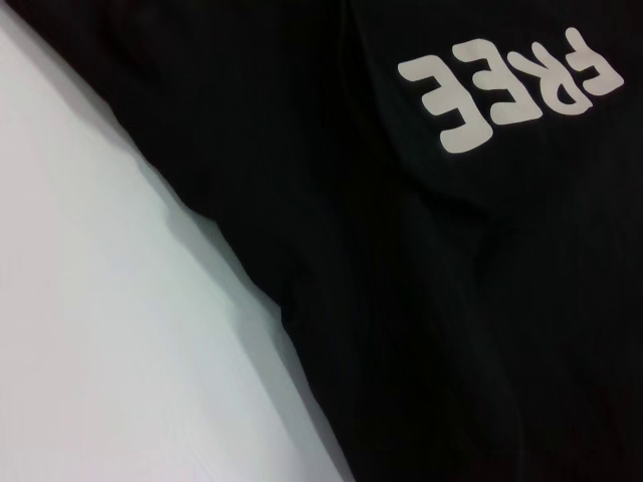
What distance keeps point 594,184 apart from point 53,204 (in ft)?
0.79

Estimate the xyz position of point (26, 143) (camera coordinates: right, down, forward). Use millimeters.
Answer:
(-102, -36, 218)

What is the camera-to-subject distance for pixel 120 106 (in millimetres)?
235

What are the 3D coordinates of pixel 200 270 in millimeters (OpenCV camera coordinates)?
(-41, 9, 222)

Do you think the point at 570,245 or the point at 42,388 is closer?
the point at 42,388

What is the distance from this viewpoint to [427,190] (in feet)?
0.83

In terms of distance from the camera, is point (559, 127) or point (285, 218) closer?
point (285, 218)

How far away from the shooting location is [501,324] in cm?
24.3

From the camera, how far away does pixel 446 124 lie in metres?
0.29

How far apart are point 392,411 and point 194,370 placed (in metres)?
0.07

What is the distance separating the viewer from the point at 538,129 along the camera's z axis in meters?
0.31

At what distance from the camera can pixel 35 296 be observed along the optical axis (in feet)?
0.65

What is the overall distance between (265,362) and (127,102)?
0.368 ft

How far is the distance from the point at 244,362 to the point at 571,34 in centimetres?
28.0

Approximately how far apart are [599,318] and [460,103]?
0.388 feet

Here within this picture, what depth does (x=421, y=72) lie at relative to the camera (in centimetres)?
29.9

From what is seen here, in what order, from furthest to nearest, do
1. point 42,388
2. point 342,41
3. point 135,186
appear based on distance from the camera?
1. point 342,41
2. point 135,186
3. point 42,388

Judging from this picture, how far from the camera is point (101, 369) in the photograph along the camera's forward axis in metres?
0.20

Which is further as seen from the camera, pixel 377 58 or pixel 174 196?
pixel 377 58

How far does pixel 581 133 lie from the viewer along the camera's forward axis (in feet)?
1.04

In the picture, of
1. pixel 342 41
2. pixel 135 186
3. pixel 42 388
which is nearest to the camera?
pixel 42 388

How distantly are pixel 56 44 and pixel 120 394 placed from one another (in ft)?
0.45

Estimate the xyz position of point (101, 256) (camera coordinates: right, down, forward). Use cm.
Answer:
(-7.3, 0.4, 21.1)
